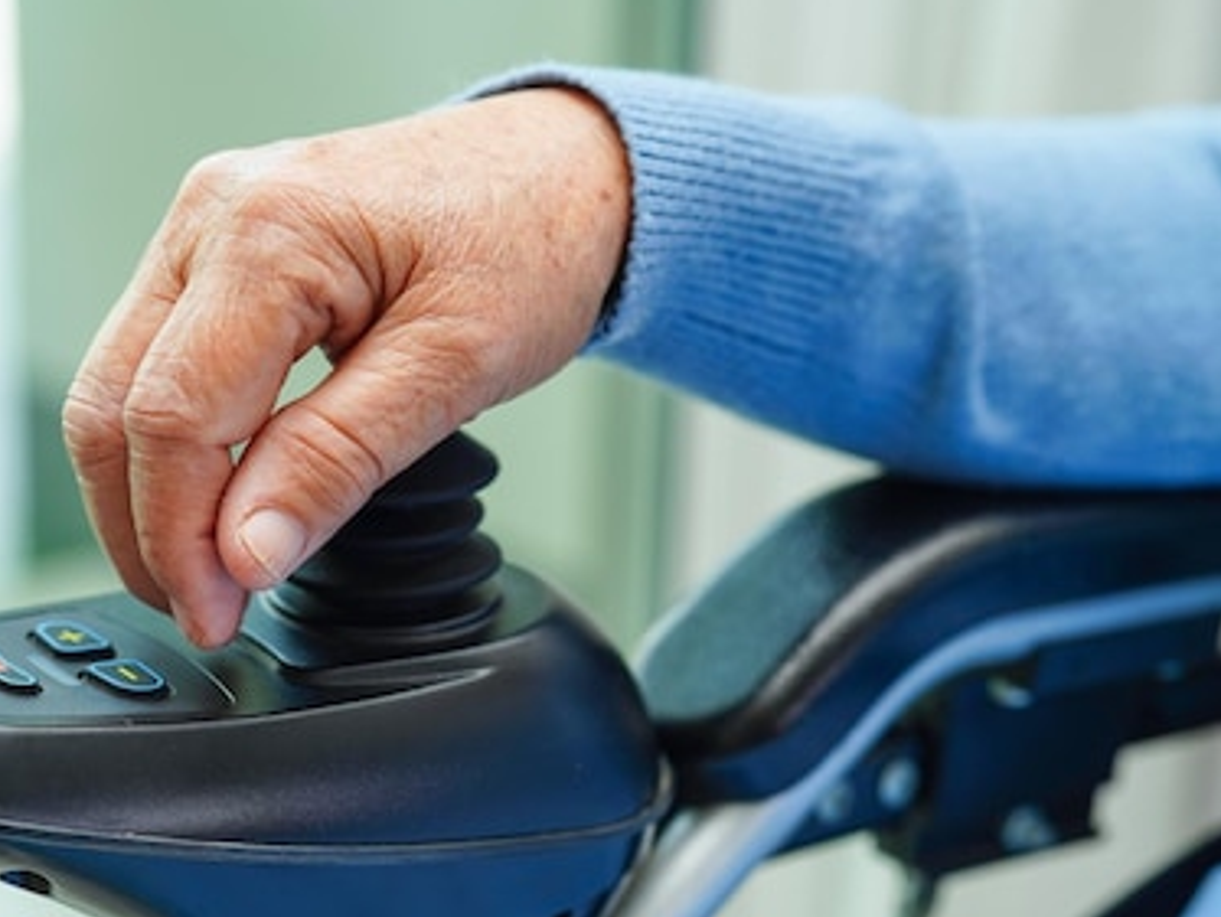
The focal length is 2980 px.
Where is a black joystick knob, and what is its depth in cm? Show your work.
Position in the image: (406, 566)
Endpoints: (321, 641), (497, 471)
Apparent size = √((497 - 321)² + (641 - 471)²) = 245 px
Real size ≈ 4.8 cm
Distance = focal length × real size / apparent size = 2980 × 4.8 / 245 = 58.4 cm
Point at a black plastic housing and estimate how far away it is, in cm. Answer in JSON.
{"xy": [259, 791], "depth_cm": 54.4}
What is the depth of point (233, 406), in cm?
55.0
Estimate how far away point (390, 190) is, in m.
0.567
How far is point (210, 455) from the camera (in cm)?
55.1
